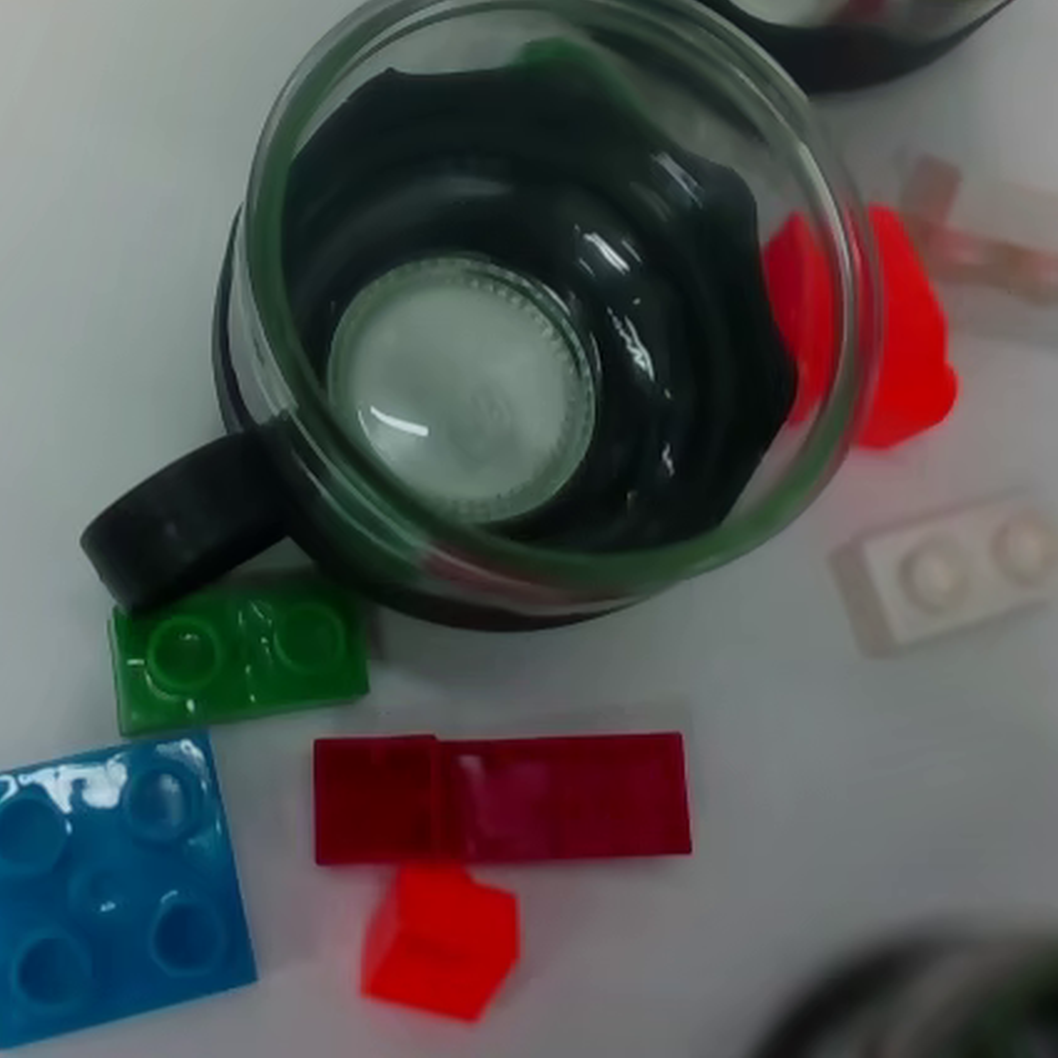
**Question:** From the camera's point of view, which is nearer: the white brick at column 947, row 571 or the blue four-stud square brick at column 103, row 884? Return JSON.
**Answer:** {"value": "blue four-stud square brick"}

**Question:** Quick check: width of the dark red flat bar at column 499, row 797 (mm)? A rough figure will do. Return JSON.
**Answer:** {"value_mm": 16}

